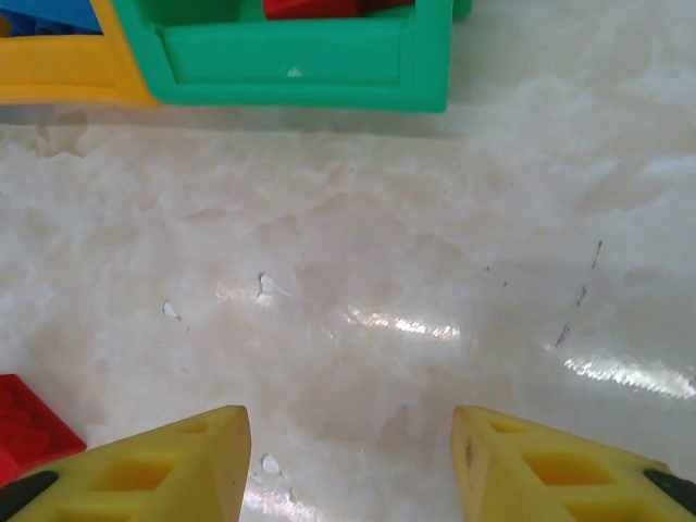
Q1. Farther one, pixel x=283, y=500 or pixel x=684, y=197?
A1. Pixel x=283, y=500

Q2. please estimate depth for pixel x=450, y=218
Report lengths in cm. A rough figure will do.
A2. About 16 cm

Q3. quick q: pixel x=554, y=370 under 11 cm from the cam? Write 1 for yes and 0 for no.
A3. 0

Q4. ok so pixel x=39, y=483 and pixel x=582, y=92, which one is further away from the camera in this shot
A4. Pixel x=582, y=92

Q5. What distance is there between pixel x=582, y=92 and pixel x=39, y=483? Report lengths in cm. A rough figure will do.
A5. About 19 cm

